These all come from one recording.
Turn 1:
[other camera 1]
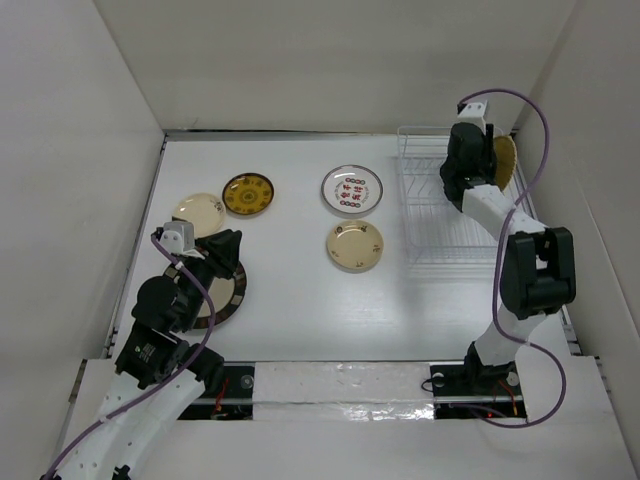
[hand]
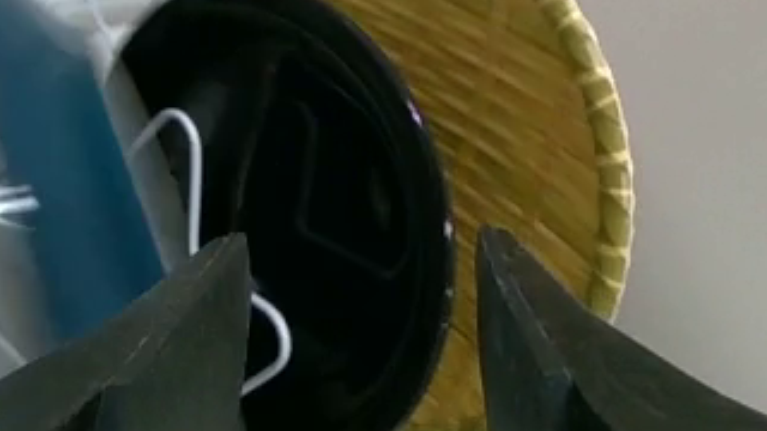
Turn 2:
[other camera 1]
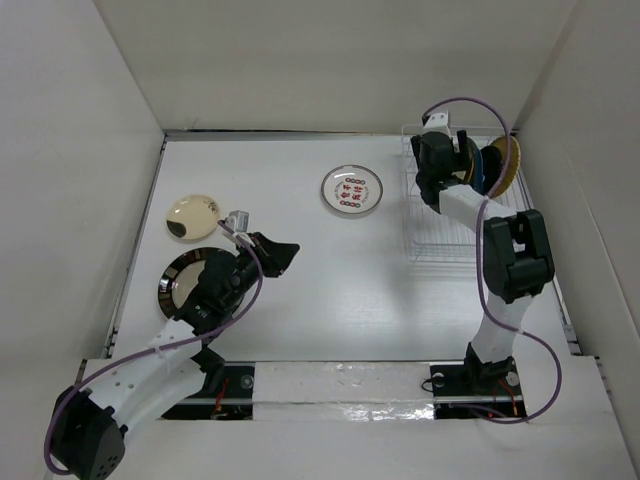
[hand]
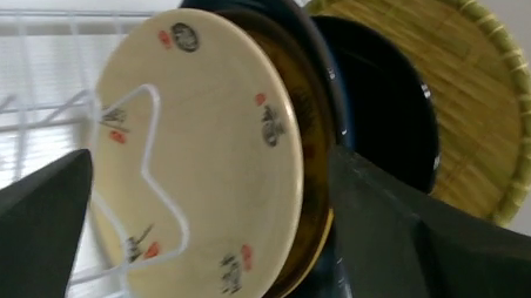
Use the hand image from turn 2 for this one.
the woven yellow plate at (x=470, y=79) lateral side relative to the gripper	right
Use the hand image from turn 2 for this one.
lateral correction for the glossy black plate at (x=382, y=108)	right: 9 centimetres
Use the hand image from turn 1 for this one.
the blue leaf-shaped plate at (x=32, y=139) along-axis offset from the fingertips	6 centimetres
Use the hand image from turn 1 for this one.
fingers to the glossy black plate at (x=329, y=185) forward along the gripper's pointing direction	7 centimetres
